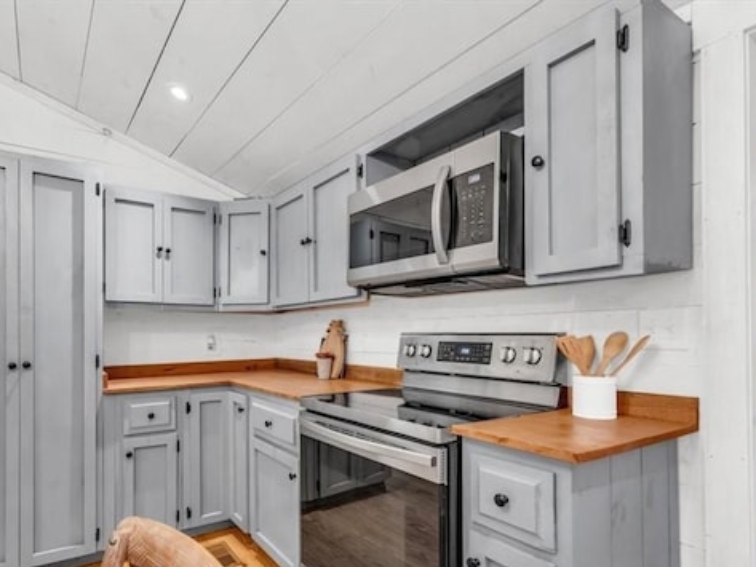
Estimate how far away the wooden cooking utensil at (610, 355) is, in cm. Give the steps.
Endpoints: (622, 331), (597, 376)
Actual size ~ 16.0 cm
Apparent size = sqrt((622 - 597)**2 + (376 - 331)**2) = 51 px
Focal length ~ 470 px
Depth = focal length * actual size / apparent size = 470 * 16.0 / 51 = 147.5 cm
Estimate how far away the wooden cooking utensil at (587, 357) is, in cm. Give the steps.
Endpoints: (585, 335), (589, 375)
Actual size ~ 12.8 cm
Apparent size = sqrt((589 - 585)**2 + (375 - 335)**2) = 40 px
Depth = focal length * actual size / apparent size = 470 * 12.8 / 40 = 150.4 cm
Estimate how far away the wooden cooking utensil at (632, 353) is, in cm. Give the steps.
Endpoints: (649, 335), (611, 377)
Actual size ~ 17.1 cm
Apparent size = sqrt((649 - 611)**2 + (377 - 335)**2) = 57 px
Depth = focal length * actual size / apparent size = 470 * 17.1 / 57 = 141.0 cm
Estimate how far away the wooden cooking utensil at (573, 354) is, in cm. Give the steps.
Endpoints: (581, 336), (581, 375)
Actual size ~ 12.3 cm
Apparent size = 375 - 336 = 39 px
Depth = focal length * actual size / apparent size = 470 * 12.3 / 39 = 148.2 cm
